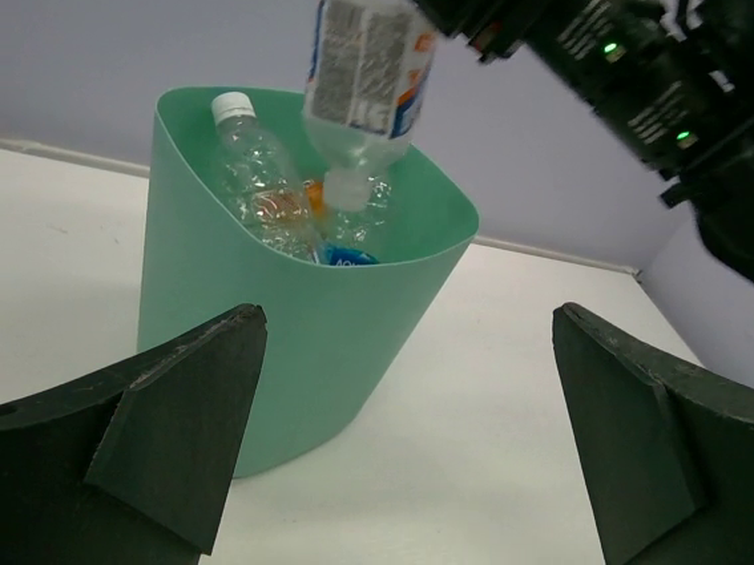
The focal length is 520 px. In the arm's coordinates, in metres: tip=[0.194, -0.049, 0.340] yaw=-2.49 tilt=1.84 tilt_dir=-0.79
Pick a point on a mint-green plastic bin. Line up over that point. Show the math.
Mint-green plastic bin: pixel (314, 359)
Going straight down, the gripper lands: below the image
Gap right in the image ≈ -0.005 m
Gap up in the image ≈ 0.128 m
Image right, in the arm's axes = (cos(yaw), sin(yaw)) = (cos(-2.49), sin(-2.49)) = (-0.795, -0.606)
Image up, in the arm's axes = (-sin(yaw), cos(yaw)) = (0.606, -0.795)
Move = gap right × image right + gap up × image up = -0.005 × (-0.795, -0.606) + 0.128 × (0.606, -0.795) = (0.082, -0.099) m
Goal = tip + move = (0.194, -0.049) + (0.082, -0.099) = (0.276, -0.148) m
Distance to move = √(0.082² + (-0.099)²) = 0.129 m
Lined up already (within 0.02 m)? 0.129 ≥ 0.02, so no
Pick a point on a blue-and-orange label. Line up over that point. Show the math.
Blue-and-orange label: pixel (366, 60)
Going straight down, the gripper lands: below the image
Gap right in the image ≈ -0.037 m
Gap up in the image ≈ 0.193 m
Image right, in the arm's axes = (cos(yaw), sin(yaw)) = (cos(-2.49), sin(-2.49)) = (-0.795, -0.606)
Image up, in the arm's axes = (-sin(yaw), cos(yaw)) = (0.606, -0.795)
Move = gap right × image right + gap up × image up = -0.037 × (-0.795, -0.606) + 0.193 × (0.606, -0.795) = (0.146, -0.131) m
Goal = tip + move = (0.194, -0.049) + (0.146, -0.131) = (0.340, -0.180) m
Distance to move = √(0.146² + (-0.131)²) = 0.196 m
Lined up already (within 0.02 m)? 0.196 ≥ 0.02, so no
